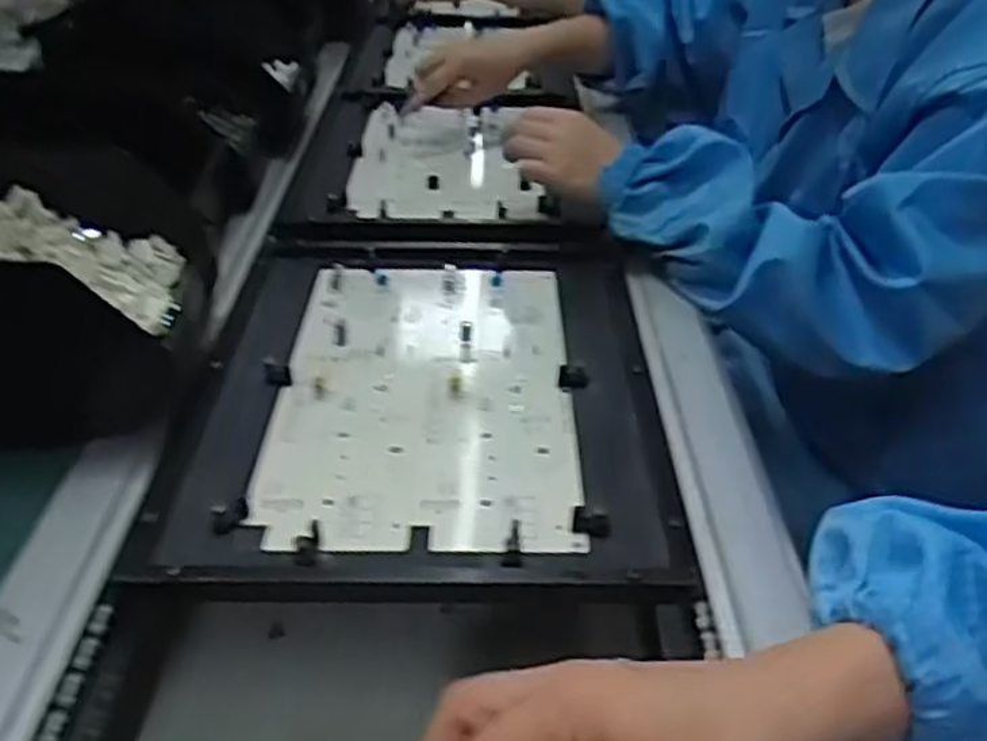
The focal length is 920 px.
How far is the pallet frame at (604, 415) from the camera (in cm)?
57.3
